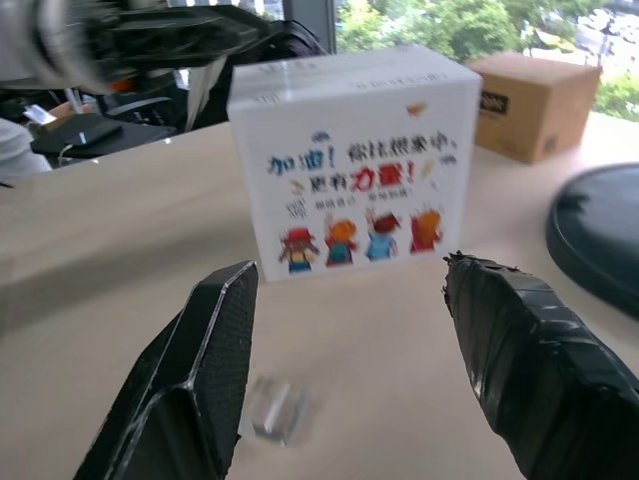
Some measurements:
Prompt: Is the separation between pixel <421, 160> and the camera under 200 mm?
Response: No.

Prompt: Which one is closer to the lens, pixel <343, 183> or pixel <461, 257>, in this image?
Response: I'd say pixel <461, 257>.

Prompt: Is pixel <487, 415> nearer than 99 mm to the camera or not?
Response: Yes.

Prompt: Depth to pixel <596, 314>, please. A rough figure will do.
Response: Somewhere near 260 mm.

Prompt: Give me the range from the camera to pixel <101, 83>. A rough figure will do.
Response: Around 239 mm.

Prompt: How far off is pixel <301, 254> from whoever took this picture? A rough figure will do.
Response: Approximately 326 mm.

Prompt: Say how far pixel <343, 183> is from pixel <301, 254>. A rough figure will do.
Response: I'd say 71 mm.

